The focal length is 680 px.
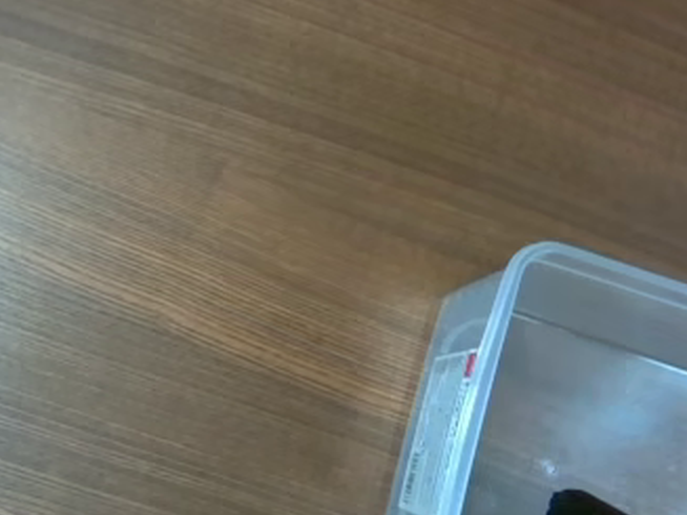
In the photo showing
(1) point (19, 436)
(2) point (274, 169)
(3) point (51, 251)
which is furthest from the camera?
(2) point (274, 169)

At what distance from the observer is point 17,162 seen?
357 millimetres

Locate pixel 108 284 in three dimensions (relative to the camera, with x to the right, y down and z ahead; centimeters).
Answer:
(-12.9, 1.5, 35.8)

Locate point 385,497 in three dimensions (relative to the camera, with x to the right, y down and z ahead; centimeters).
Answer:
(2.2, 13.2, 38.0)

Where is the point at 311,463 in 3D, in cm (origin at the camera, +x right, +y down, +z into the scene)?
(-1.8, 11.2, 37.2)

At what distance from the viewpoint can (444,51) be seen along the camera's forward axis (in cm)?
44.2

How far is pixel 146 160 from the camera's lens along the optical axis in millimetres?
377

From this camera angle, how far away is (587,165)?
45.4 cm

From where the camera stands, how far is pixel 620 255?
448 millimetres

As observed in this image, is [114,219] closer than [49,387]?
No

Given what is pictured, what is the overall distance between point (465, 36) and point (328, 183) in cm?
13.3

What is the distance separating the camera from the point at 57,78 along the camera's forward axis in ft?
1.219

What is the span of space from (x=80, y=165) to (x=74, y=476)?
170 mm

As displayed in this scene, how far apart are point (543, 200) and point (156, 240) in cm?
23.4

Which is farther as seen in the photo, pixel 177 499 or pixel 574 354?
pixel 574 354

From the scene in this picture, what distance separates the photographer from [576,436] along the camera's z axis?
417 mm

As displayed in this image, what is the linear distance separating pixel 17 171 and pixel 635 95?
1.260 ft

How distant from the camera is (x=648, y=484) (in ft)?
1.391

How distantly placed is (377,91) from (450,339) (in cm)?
15.8

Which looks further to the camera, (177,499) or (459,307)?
(459,307)

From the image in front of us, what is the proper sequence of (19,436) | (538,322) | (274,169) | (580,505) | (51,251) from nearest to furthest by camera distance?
(580,505)
(19,436)
(51,251)
(274,169)
(538,322)

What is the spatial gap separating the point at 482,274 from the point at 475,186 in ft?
0.176

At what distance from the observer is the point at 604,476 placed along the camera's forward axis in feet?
1.370
